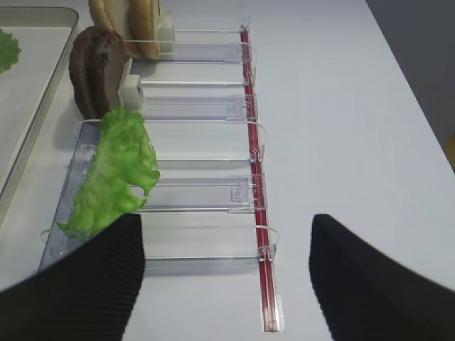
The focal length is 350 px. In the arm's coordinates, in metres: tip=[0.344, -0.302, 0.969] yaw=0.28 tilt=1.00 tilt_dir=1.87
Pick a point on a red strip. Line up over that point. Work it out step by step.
Red strip: at (259, 214)
Where the gripper would land: (231, 327)
Error right in the image ~ 0.026 m
Error up in the image ~ 0.094 m
Image right, in the arm's axes = (cos(yaw), sin(yaw)) = (cos(0.28), sin(0.28)) = (0.961, 0.276)
Image up, in the arm's axes = (-sin(yaw), cos(yaw)) = (-0.276, 0.961)
Move = error right * image right + error up * image up = 0.026 * (0.961, 0.276) + 0.094 * (-0.276, 0.961) = (-0.001, 0.098) m
New position = tip + move = (0.344, -0.302) + (-0.001, 0.098) = (0.343, -0.204) m
Distance to move = sqrt((-0.001)**2 + 0.098**2) = 0.098 m
Lined up already (within 0.02 m)? 0.098 >= 0.02, so no
